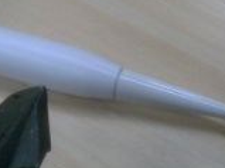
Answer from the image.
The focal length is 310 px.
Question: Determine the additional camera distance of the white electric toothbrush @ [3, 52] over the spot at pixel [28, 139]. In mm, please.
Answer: 78

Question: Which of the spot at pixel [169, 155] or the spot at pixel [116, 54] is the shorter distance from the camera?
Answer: spot at pixel [169, 155]

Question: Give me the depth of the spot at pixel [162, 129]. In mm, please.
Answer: 152

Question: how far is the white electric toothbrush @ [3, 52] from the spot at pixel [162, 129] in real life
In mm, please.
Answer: 90

